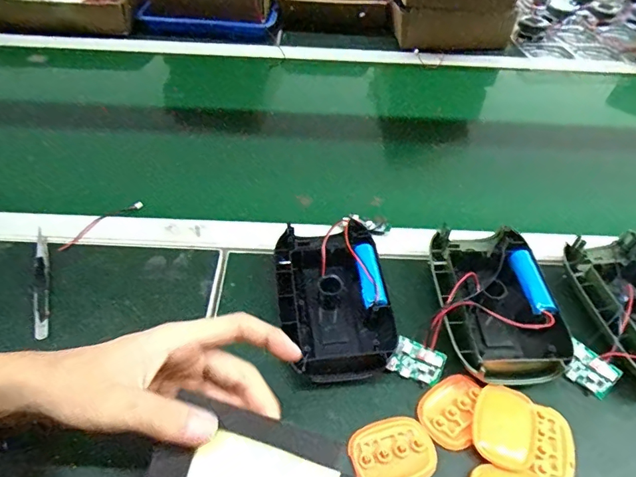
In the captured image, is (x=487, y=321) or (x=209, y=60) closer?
(x=487, y=321)

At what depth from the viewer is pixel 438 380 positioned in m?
0.38

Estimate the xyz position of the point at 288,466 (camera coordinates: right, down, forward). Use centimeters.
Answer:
(-1.5, 11.4, 23.1)

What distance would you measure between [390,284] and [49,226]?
346 millimetres

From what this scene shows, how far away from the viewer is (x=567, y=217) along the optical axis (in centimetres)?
85.0

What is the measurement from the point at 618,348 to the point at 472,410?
13.9cm

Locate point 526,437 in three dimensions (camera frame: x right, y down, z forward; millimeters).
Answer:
(158, 151, 351)

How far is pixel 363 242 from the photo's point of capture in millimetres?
439

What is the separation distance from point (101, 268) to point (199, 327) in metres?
0.21

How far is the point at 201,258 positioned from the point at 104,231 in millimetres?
101

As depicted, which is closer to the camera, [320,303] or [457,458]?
[457,458]

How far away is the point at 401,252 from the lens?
0.48 metres

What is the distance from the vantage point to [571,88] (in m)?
0.87

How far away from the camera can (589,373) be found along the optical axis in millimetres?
388

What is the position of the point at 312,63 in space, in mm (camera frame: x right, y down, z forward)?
(-10, -292, 773)

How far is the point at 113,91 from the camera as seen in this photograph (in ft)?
2.58

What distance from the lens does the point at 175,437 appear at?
0.23m

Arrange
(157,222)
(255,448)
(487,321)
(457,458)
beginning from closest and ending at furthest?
(255,448), (457,458), (487,321), (157,222)

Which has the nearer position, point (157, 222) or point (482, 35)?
point (157, 222)

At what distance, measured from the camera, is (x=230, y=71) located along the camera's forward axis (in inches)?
29.08

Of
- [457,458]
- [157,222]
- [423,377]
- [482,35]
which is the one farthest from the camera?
[482,35]

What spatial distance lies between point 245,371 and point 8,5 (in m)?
0.60

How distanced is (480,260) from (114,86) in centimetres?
65.3
